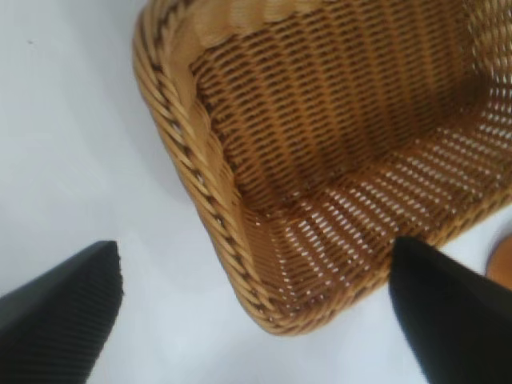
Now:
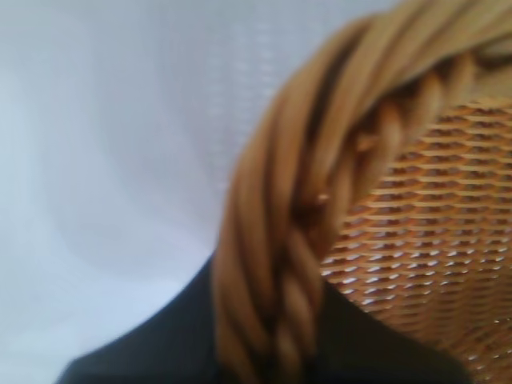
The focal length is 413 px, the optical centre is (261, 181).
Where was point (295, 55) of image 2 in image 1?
out of view
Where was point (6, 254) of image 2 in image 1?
[114, 99]
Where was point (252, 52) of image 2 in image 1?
out of view
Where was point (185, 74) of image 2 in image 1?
out of view
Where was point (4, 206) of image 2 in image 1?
[117, 61]
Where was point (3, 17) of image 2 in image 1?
out of view
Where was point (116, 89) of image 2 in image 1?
out of view
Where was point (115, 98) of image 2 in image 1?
out of view
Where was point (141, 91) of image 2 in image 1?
out of view
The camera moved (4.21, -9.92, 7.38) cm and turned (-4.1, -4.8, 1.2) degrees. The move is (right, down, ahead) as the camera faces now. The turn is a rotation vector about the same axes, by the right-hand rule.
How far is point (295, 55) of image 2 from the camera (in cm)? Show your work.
Match in image 1: out of view, so can't triangulate
Estimated depth ≈ 19.5 cm
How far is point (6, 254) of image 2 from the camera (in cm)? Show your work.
Match in image 1: (114, 99)
Lens distortion: small
Without the rotation = (114, 99) rotated by (4.1, 4.8, -1.2) degrees = (148, 73)
Parallax in y = 73 − 254 = -181 px
Pixels from centre = 73 − 181 = -108 px
Depth = (focal length × move down − pixels from centre × move ahead) ÷ parallax = (413 × (-9.92) − (-108) × 7.38) ÷ (-181) = (-4096.96 − (-797.04)) ÷ (-181) = -3299.92 ÷ (-181) = 18.2 cm
